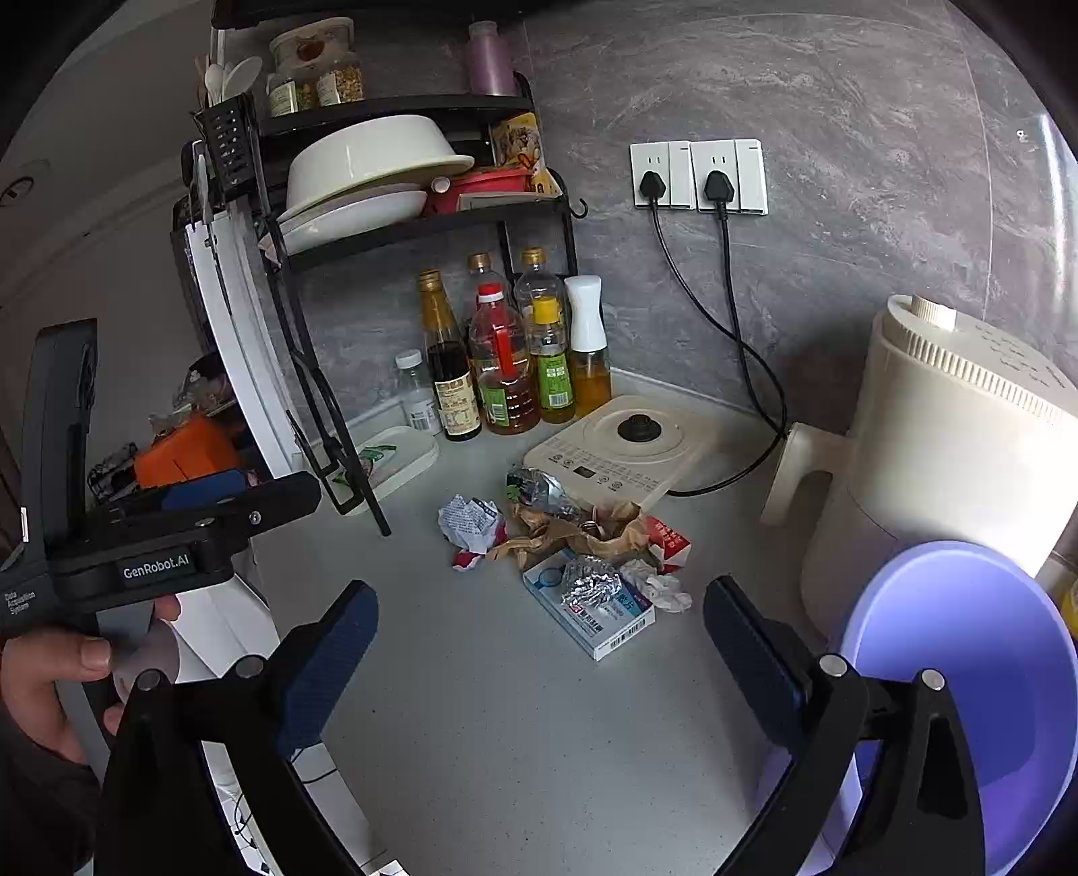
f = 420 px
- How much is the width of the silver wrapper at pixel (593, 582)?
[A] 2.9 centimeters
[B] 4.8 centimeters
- B
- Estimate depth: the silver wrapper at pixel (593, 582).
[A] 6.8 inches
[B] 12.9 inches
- B
